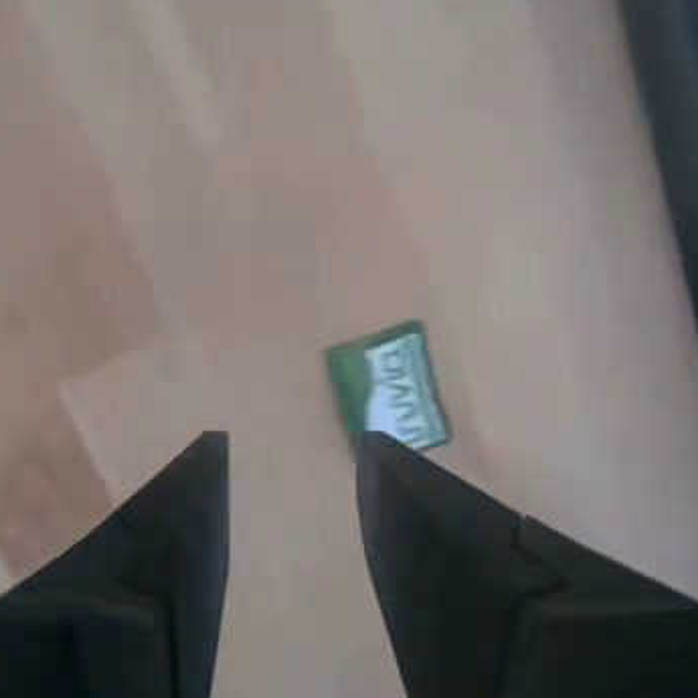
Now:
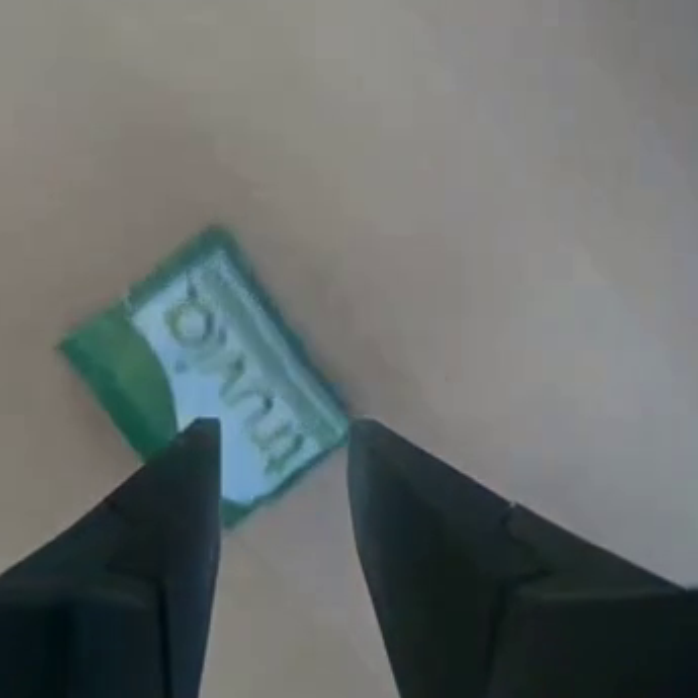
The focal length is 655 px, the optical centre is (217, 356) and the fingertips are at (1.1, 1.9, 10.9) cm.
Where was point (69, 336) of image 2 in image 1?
[333, 347]
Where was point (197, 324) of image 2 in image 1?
[396, 363]
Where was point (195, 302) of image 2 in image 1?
[398, 353]
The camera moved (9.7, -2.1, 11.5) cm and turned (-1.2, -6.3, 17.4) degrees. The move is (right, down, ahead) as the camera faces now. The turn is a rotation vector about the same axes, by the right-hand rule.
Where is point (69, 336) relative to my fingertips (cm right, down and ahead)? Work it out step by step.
In image 1: (333, 347)
Lens distortion: small
With the camera's turn undone = (333, 347) rotated by (1.2, 6.3, -17.4) degrees = (398, 287)
Parallax in x = 398 - 69 = 329 px
Pixels from centre = 398 - 217 = 181 px
Depth = (focal length * move right - pixels from centre * move ahead) / parallax = (655 * 9.7 - 181 * 11.5) / 329 = (6353.5 - 2081.5) / 329 = 4272 / 329 = 13.0 cm
Right of the camera = (x - centre x) * depth / focal length = (69 - 217) * 13.0 / 655 = -2.9 cm
Down from the camera = (y - centre y) * depth / focal length = (336 - 356) * 13.0 / 655 = -0.4 cm
From the fingertips = (right, down, depth) - fingertips = (-2.9, -0.4, 13.0) - (1.1, 1.9, 10.9) = (-4.0, -2.3, 2.1) cm
Is that point where the fingertips would close? no
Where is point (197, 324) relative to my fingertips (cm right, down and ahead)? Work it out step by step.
In image 1: (396, 363)
Lens distortion: small
With the camera's turn undone = (396, 363) rotated by (1.2, 6.3, -17.4) degrees = (467, 282)
Parallax in x = 467 - 197 = 270 px
Pixels from centre = 467 - 217 = 250 px
Depth = (focal length * move right - pixels from centre * move ahead) / parallax = (655 * 9.7 - 250 * 11.5) / 270 = (6353.5 - 2875) / 270 = 3478.5 / 270 = 12.9 cm
Right of the camera = (x - centre x) * depth / focal length = (197 - 217) * 12.9 / 655 = -0.4 cm
Down from the camera = (y - centre y) * depth / focal length = (324 - 356) * 12.9 / 655 = -0.6 cm
From the fingertips = (right, down, depth) - fingertips = (-0.4, -0.6, 12.9) - (1.1, 1.9, 10.9) = (-1.5, -2.5, 2.0) cm
Is that point where the fingertips would close? no
